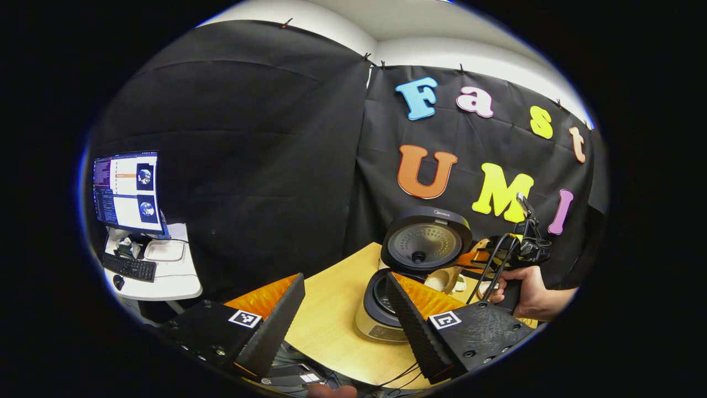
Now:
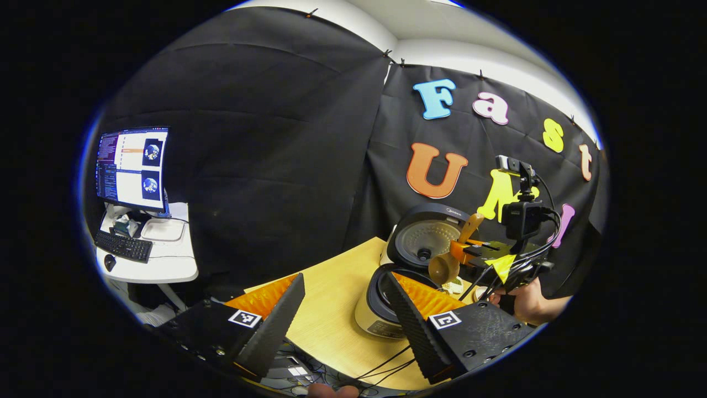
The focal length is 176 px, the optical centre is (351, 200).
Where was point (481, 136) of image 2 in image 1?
[468, 131]
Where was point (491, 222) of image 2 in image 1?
[488, 216]
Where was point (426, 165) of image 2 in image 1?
[416, 166]
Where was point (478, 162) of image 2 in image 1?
[468, 158]
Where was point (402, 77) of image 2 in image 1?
[384, 80]
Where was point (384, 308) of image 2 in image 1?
[381, 313]
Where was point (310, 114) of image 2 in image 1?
[295, 126]
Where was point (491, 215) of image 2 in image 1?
[487, 210]
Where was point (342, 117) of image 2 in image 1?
[327, 126]
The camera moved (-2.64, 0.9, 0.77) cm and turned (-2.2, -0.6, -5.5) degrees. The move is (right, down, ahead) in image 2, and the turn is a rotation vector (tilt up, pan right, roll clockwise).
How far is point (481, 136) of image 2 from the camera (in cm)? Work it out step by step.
Same point in image 1: (468, 131)
Lens distortion: too large to triangulate
Depth by eye ≈ 71.5 cm
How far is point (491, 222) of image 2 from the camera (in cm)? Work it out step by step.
Same point in image 1: (488, 216)
Lens distortion: too large to triangulate
Depth by eye ≈ 71.0 cm
